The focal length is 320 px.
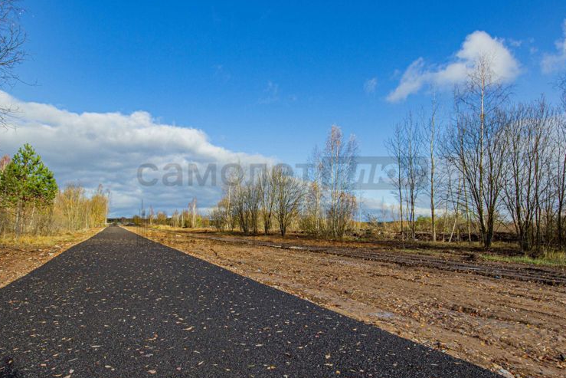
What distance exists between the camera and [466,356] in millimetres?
4181

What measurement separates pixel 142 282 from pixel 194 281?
1.47 meters

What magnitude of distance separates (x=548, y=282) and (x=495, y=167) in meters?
13.5

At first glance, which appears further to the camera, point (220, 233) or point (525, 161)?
point (220, 233)

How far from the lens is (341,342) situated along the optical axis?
4523mm

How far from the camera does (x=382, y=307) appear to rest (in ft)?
22.4

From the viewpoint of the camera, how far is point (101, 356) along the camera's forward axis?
3878 mm

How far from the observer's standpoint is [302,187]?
45.1 m

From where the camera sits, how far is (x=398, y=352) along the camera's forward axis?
4.18 meters

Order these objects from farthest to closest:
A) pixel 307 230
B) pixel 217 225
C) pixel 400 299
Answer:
1. pixel 217 225
2. pixel 307 230
3. pixel 400 299

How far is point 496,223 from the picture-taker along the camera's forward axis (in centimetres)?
2212

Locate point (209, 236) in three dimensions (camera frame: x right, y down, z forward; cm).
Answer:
(-988, 646, 4234)

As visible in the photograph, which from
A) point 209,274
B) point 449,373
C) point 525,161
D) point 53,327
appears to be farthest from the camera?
point 525,161

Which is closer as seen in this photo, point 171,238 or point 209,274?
point 209,274

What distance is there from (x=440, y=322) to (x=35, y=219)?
34.8m

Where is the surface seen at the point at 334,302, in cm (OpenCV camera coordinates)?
(117, 260, 714)

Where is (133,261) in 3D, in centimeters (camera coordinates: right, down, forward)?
(-664, 323, 1395)

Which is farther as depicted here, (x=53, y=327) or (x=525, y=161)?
(x=525, y=161)

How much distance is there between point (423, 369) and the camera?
12.1 ft

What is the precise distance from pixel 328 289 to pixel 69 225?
5112 centimetres

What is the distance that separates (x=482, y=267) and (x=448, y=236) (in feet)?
60.1

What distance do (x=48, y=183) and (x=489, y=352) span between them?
1673 inches

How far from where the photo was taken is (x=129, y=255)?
16.2m
